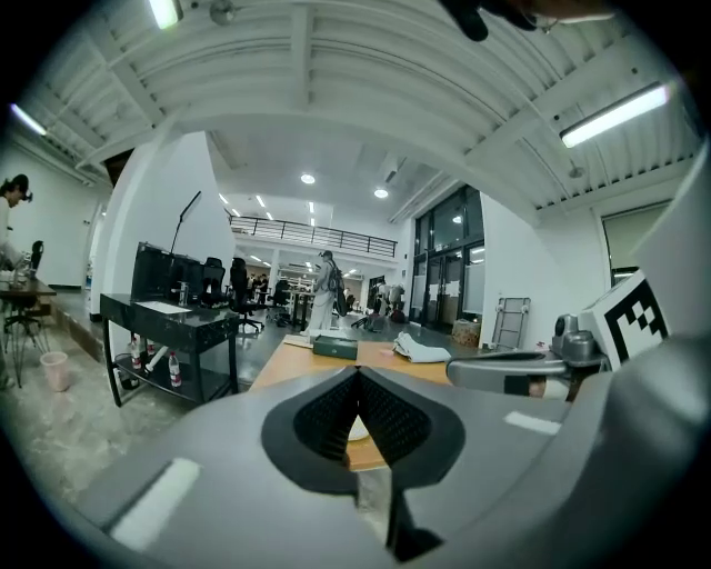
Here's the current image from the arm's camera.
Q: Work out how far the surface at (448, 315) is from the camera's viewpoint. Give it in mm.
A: Roughly 4270 millimetres
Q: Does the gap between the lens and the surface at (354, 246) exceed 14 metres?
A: No
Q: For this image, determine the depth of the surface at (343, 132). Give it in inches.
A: Roughly 50 inches
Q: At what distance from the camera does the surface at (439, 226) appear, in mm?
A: Roughly 5239 millimetres
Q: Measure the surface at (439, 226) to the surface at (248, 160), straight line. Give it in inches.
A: Roughly 292 inches
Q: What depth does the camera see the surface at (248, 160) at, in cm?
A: Roughly 483 centimetres
